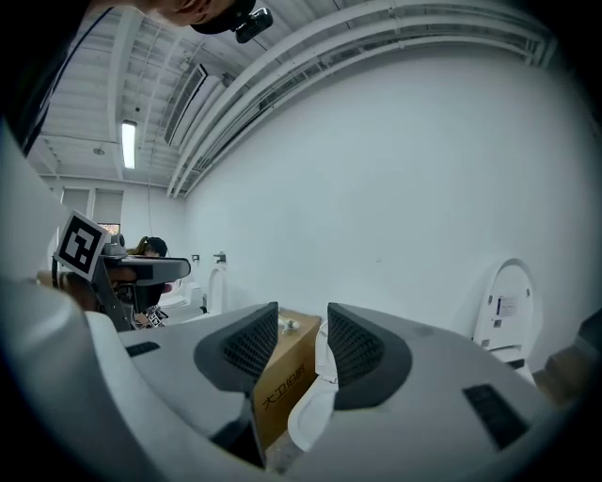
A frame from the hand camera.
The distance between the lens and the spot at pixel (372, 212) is 0.78 metres.
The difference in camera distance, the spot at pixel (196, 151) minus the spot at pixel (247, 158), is 0.24 metres.
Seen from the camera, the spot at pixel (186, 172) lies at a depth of 2.12 metres.
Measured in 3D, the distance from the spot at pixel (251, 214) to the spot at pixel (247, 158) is 0.73 metres.
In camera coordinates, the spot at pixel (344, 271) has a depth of 0.87 metres.
